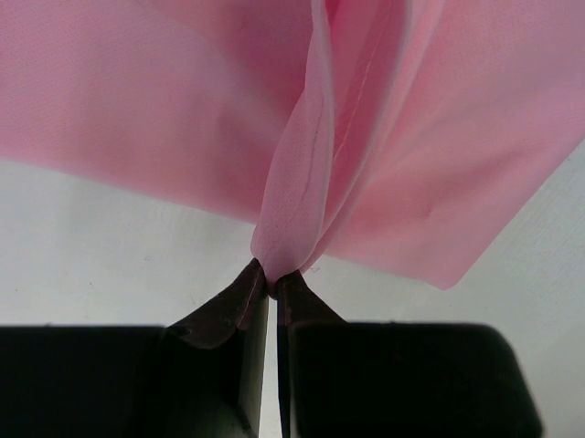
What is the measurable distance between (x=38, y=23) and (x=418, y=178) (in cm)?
18.1

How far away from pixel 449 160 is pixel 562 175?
69 mm

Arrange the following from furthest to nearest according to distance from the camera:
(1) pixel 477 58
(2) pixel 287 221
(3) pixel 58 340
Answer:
(1) pixel 477 58 > (2) pixel 287 221 > (3) pixel 58 340

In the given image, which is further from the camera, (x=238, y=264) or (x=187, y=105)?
(x=238, y=264)

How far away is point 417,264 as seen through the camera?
214mm

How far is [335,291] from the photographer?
0.732 feet

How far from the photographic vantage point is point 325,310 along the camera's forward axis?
89 millimetres

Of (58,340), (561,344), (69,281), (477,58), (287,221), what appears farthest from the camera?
(561,344)

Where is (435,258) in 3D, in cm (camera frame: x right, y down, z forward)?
(8.8, 2.0, 21.3)

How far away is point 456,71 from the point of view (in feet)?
0.52

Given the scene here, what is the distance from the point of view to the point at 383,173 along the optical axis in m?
0.18

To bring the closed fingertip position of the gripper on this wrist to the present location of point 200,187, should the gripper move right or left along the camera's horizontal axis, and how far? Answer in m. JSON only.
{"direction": "left", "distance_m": 0.039}

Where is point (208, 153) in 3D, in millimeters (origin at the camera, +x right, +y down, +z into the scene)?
(-38, -34, 171)

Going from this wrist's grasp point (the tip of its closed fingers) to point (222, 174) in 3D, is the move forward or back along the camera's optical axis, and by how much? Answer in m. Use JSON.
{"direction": "forward", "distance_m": 0.027}

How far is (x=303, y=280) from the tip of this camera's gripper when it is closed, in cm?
3.5

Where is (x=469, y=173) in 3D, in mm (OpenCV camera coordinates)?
(94, -27, 185)

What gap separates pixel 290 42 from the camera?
15.2 centimetres

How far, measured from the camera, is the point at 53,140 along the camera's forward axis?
6.42 inches

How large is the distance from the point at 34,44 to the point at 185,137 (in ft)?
0.22

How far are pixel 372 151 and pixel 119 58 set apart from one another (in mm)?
118

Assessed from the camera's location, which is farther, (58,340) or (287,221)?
(287,221)

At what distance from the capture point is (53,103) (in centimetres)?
15.5

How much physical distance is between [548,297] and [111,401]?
28.7 centimetres

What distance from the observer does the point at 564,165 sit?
0.19 metres

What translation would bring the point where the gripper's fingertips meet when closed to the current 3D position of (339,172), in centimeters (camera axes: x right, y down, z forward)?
(2.9, -4.1, 1.6)

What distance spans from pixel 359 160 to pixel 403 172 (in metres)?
0.03

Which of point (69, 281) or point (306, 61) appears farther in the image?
point (69, 281)
